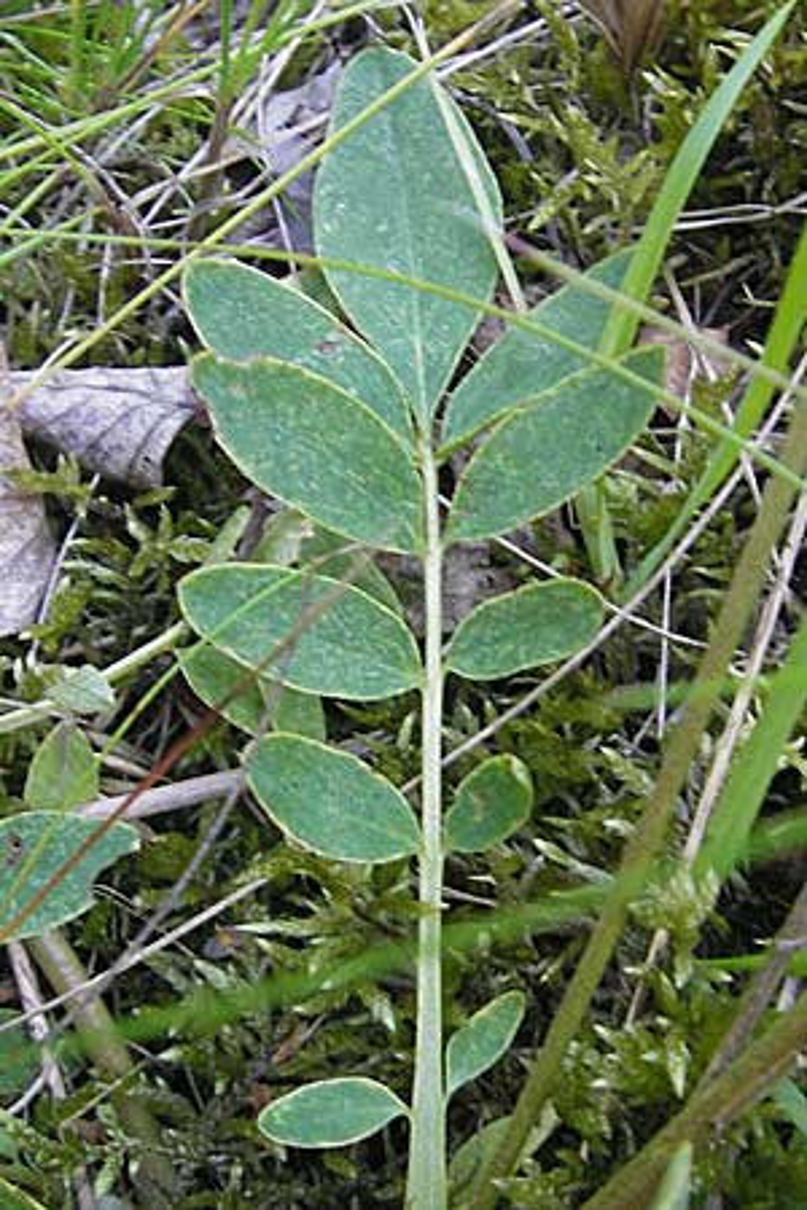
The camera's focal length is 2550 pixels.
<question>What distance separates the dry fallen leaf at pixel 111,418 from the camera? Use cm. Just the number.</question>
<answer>22.7</answer>
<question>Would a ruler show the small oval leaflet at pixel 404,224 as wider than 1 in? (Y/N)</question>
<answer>N.</answer>
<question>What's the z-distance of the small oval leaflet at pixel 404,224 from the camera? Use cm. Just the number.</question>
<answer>20.4</answer>
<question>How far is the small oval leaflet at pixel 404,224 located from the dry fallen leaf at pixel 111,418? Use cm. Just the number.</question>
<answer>3.8</answer>
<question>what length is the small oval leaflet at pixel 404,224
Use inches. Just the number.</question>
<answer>1.2</answer>
